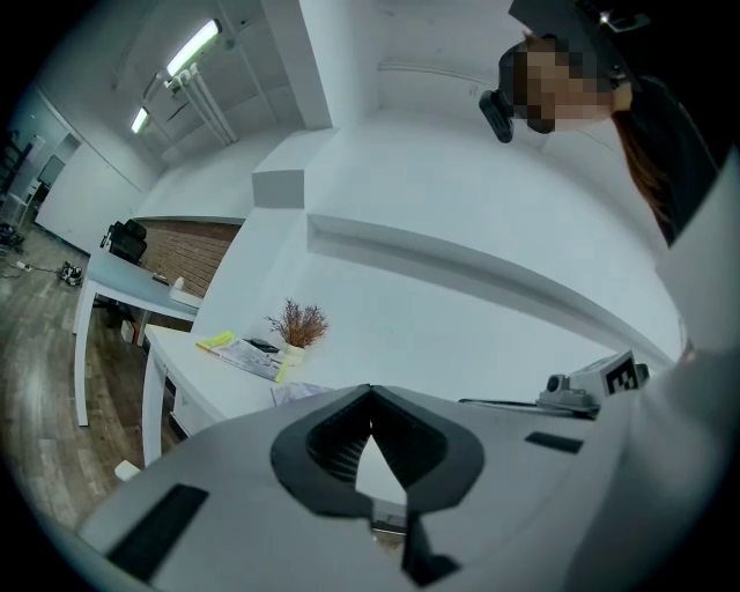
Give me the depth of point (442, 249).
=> 82.7cm.
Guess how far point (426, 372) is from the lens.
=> 75.1cm.
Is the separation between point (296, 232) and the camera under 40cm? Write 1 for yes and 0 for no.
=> 0
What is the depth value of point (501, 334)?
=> 75.9cm.
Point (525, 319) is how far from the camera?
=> 76.2cm.
